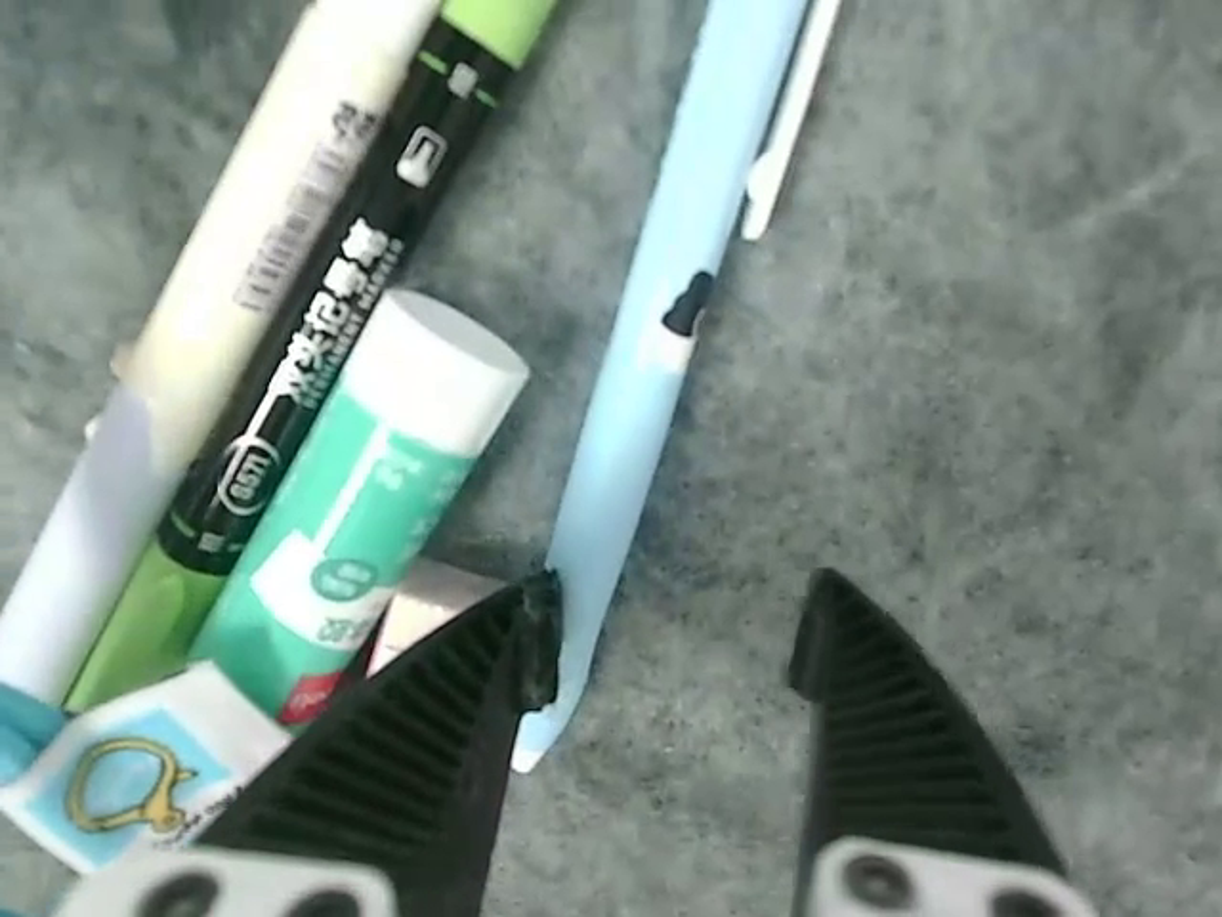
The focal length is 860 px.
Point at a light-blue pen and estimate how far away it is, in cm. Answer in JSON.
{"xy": [652, 323], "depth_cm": 10.6}
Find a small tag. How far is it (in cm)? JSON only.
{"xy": [113, 784], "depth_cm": 9.6}
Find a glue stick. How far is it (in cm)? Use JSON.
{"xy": [365, 516], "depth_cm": 10.1}
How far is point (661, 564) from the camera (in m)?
0.13
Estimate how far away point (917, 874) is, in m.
0.07
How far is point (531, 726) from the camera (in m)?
0.13
